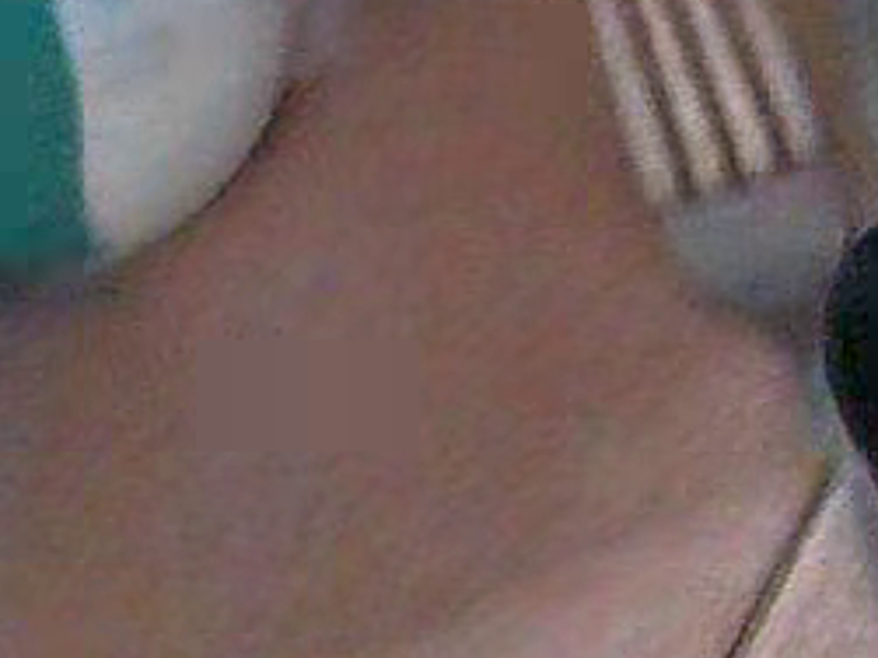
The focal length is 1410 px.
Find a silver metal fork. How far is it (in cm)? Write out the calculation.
Position in the image: (708, 85)
Opposite edges: (622, 142), (804, 77)
Size in the image = sqrt((804 - 622)**2 + (142 - 77)**2) = 193 px
Real size ~ 2.7 cm
Distance = focal length * real size / size in the image = 1410 * 2.7 / 193 = 19.7 cm
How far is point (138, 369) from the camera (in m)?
0.21
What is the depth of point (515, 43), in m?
0.23
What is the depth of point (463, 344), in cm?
18.7
